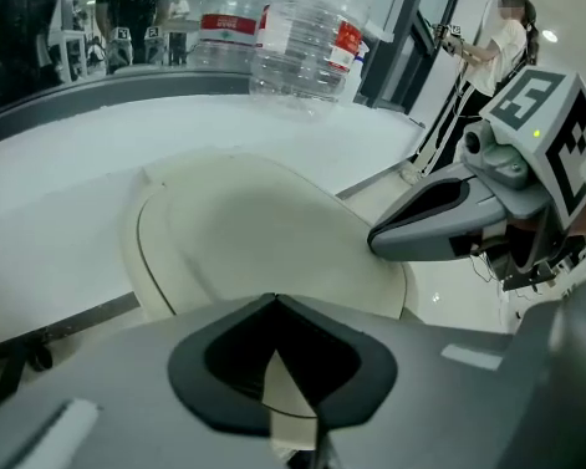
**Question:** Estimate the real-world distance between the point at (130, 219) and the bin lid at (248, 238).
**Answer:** Somewhere around 105 millimeters.

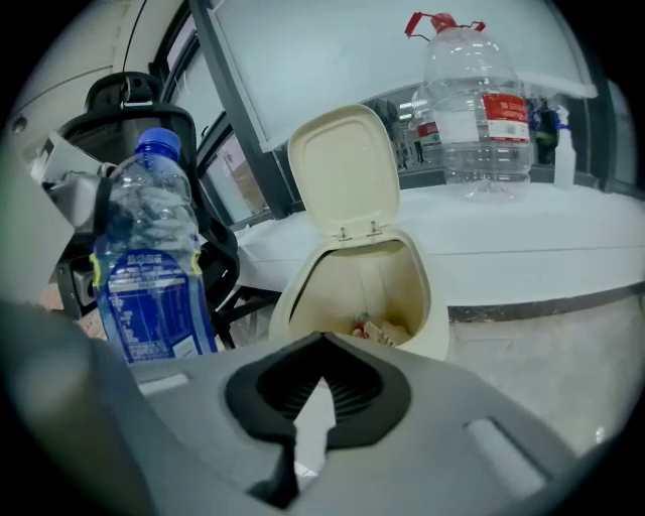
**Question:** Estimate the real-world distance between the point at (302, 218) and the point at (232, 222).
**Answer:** Somewhere around 1096 millimeters.

